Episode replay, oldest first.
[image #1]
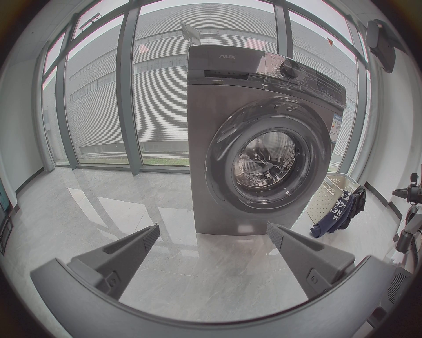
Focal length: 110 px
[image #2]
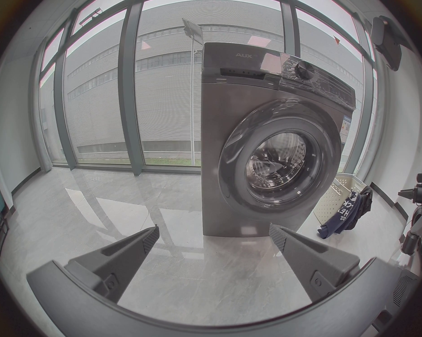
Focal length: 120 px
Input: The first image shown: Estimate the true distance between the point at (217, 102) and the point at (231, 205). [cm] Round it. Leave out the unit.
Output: 38
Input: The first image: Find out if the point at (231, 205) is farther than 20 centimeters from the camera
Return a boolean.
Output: true
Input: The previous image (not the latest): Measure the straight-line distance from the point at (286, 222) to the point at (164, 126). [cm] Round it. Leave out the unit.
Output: 127
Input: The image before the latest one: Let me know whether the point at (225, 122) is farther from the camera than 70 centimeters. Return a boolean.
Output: false
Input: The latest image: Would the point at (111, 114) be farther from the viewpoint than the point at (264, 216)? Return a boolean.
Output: true
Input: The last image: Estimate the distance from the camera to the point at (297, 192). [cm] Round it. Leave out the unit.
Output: 42
